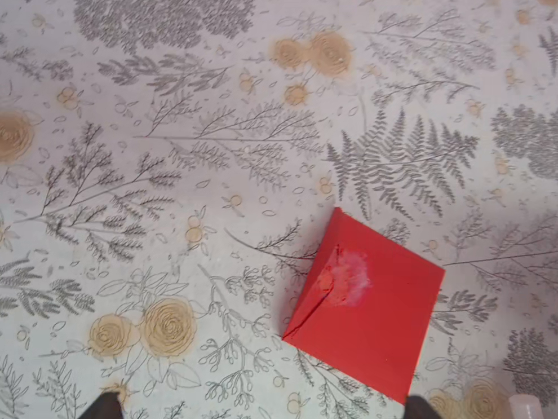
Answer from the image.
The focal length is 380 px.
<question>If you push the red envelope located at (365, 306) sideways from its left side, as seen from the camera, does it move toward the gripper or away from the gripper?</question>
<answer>away from the gripper</answer>
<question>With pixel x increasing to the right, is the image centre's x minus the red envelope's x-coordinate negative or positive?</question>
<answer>negative</answer>
